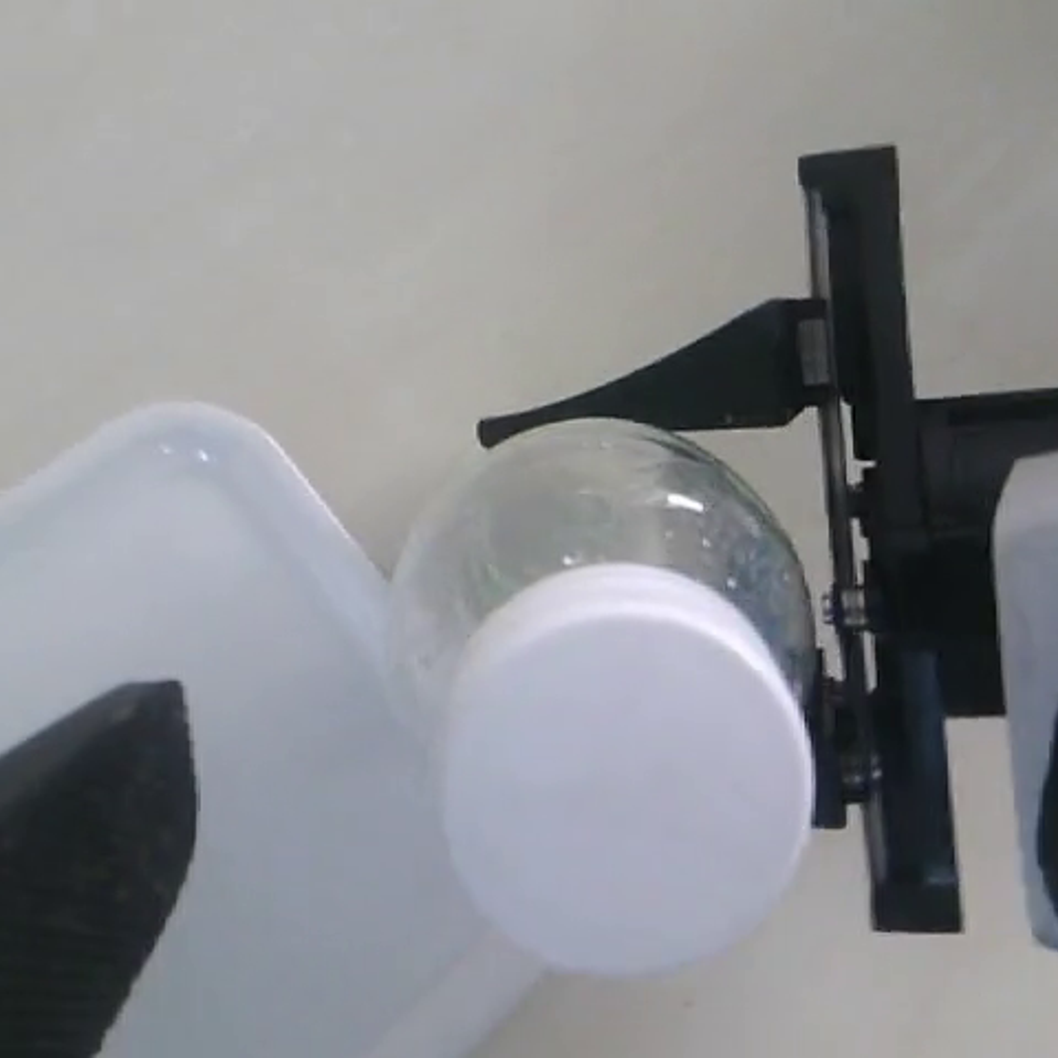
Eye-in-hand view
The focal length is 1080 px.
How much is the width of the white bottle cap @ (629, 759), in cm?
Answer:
4 centimetres.
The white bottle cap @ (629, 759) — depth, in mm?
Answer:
105 millimetres.
